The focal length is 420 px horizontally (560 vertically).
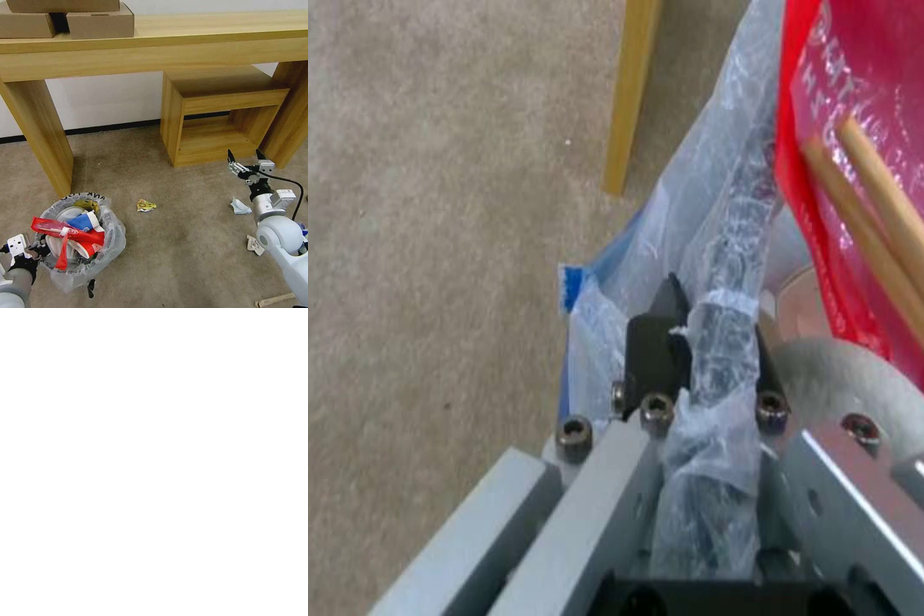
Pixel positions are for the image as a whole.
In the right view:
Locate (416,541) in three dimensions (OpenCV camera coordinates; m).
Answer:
(-0.172, 0.151, 0.372)

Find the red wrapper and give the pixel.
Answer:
(921, 118)

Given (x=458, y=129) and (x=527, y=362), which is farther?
(x=458, y=129)

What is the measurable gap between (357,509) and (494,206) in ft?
0.883

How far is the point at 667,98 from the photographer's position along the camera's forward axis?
0.617 metres

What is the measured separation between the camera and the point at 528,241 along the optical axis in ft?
1.616

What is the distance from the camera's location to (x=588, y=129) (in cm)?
56.9

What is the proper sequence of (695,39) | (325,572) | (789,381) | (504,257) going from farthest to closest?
(695,39) → (504,257) → (325,572) → (789,381)

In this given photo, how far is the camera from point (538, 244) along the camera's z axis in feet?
1.615

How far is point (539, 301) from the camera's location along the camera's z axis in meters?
0.466

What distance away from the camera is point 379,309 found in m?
0.443

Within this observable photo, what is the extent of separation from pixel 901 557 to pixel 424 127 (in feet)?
1.924

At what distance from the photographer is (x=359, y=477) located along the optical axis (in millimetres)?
386

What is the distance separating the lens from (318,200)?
0.482 m

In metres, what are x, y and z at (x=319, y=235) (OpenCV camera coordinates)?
(-0.314, -0.058, 0.466)

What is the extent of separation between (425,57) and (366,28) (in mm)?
85

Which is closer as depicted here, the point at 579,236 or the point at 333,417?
the point at 333,417

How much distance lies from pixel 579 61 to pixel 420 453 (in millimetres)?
452
